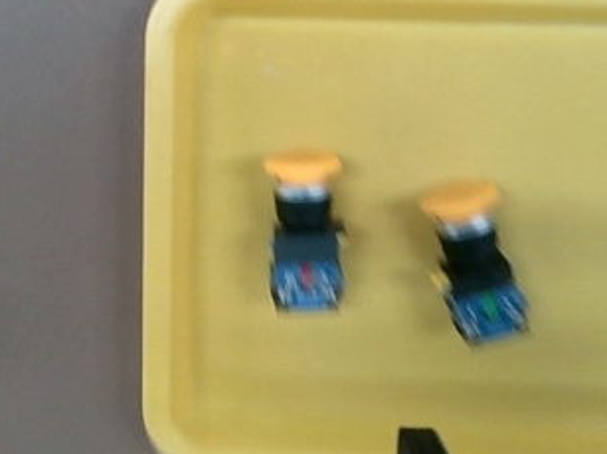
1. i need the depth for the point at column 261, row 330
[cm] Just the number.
42.8
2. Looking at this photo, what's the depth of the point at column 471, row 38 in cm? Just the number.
39.4
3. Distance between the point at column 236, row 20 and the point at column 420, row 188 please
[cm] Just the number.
13.1
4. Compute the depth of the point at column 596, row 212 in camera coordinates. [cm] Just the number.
41.8
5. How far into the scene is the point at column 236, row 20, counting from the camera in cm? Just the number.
38.6
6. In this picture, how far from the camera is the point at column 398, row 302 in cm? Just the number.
42.7
